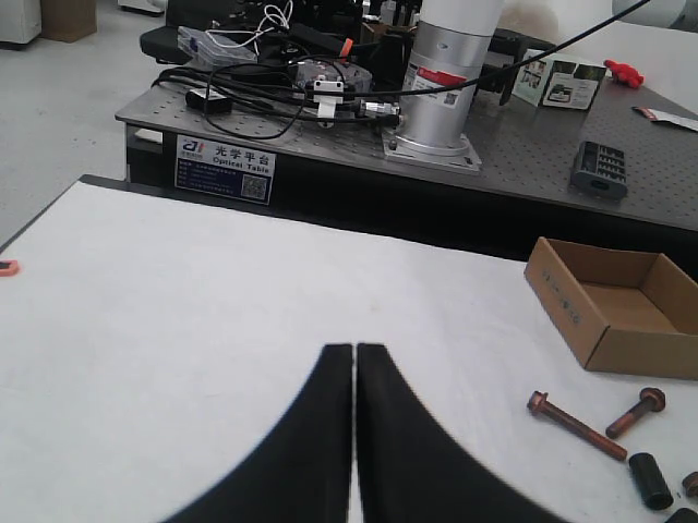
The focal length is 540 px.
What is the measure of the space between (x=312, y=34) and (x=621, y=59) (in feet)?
4.317

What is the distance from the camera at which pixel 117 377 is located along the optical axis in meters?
0.368

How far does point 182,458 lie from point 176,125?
0.419 metres

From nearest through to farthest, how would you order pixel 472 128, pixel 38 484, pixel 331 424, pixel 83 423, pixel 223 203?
1. pixel 331 424
2. pixel 38 484
3. pixel 83 423
4. pixel 223 203
5. pixel 472 128

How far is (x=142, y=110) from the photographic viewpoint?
655 mm

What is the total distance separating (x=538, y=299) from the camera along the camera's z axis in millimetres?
558

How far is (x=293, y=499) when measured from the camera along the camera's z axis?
2.49 inches

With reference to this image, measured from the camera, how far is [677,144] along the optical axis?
3.480 feet

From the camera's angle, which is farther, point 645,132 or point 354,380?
point 645,132

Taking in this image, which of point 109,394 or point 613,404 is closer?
point 109,394

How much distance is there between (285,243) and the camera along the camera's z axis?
55.8 cm

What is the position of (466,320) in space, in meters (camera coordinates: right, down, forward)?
(0.108, 0.077, 0.501)

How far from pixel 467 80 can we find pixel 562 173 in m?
0.210

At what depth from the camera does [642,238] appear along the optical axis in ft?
2.223

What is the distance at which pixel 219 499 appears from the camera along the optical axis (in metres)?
0.063

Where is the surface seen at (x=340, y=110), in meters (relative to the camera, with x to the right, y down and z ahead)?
(-0.012, -0.170, 0.717)

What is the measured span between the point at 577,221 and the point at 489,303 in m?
0.215

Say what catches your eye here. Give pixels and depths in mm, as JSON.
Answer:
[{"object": "bolt", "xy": [576, 424], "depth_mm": 402}, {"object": "cardboard box", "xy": [614, 305], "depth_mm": 577}, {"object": "sleeve", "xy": [651, 481], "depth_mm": 361}]
